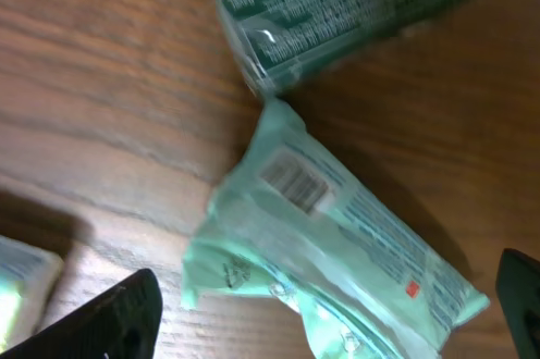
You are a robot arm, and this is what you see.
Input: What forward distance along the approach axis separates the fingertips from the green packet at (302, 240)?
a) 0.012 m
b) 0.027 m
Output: b
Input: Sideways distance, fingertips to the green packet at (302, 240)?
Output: Left 0.005 m
